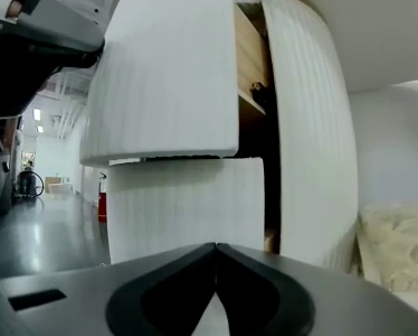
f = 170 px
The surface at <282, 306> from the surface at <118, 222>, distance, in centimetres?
14.1
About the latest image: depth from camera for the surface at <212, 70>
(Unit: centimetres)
8.5
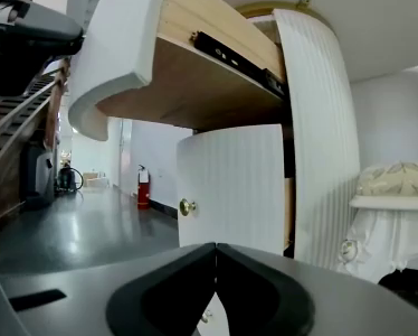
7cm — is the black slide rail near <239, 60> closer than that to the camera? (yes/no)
No
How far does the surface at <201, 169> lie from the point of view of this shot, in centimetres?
25.0
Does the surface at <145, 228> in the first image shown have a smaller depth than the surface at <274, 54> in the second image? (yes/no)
Yes
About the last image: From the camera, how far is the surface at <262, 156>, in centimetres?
20.1
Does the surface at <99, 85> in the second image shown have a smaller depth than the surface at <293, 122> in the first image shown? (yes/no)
Yes
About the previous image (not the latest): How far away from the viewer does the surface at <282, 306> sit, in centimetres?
4.3
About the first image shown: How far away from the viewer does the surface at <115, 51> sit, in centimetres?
11.4
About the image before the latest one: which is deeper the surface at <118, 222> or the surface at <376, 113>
surface at <376, 113>
